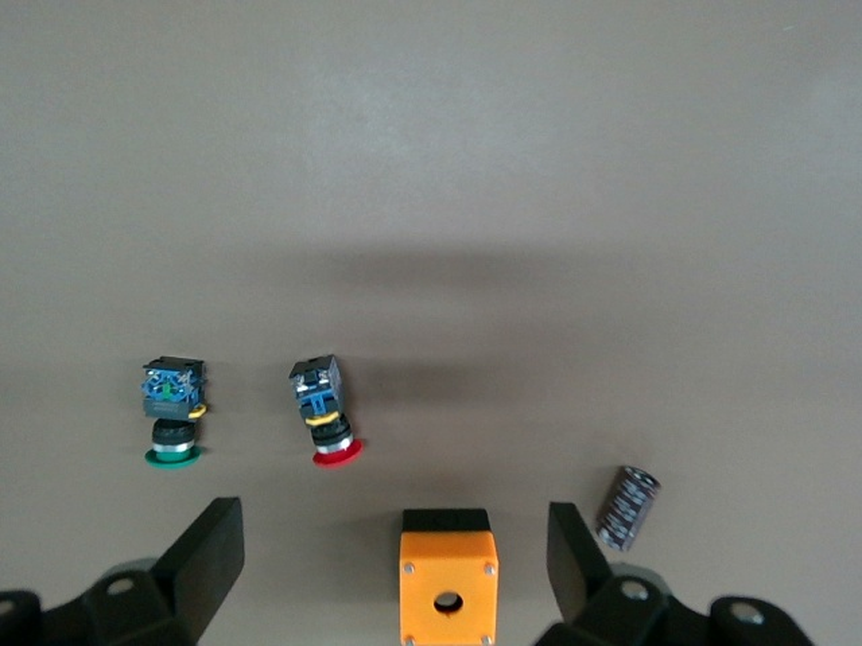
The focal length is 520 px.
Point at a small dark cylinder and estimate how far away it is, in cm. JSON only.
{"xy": [626, 506], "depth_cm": 41.2}
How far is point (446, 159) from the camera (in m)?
0.363
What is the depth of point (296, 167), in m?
0.362
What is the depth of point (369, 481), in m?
0.425
